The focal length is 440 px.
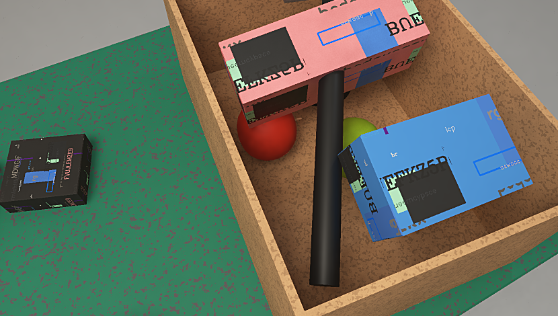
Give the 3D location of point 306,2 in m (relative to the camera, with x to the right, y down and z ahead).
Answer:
(0.035, -0.201, 0.563)

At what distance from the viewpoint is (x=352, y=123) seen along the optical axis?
47.6cm

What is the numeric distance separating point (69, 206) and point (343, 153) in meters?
0.324

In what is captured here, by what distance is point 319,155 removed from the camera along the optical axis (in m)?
0.386

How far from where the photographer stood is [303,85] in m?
0.412

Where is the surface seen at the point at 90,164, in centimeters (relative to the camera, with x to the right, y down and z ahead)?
(-22.7, 0.8, 52.5)

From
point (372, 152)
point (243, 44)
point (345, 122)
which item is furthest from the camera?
point (345, 122)

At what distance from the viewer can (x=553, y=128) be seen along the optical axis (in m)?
0.357

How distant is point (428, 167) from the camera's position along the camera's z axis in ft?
1.099

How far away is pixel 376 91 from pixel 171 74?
0.283 meters

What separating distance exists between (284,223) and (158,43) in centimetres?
33.5

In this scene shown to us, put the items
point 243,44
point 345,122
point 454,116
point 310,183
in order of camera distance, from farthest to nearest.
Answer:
point 310,183
point 345,122
point 243,44
point 454,116

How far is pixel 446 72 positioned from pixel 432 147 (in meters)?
0.160

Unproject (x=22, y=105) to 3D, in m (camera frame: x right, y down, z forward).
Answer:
(-0.337, -0.068, 0.571)

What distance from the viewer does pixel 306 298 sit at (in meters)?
0.445

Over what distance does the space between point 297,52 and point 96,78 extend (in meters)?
0.327

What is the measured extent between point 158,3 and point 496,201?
151.6 centimetres

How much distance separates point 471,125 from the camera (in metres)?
0.352

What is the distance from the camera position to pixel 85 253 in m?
0.469

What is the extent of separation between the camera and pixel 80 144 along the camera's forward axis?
50.8 cm

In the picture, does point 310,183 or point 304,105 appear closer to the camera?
point 304,105

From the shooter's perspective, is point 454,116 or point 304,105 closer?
point 454,116

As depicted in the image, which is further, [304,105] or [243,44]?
[304,105]
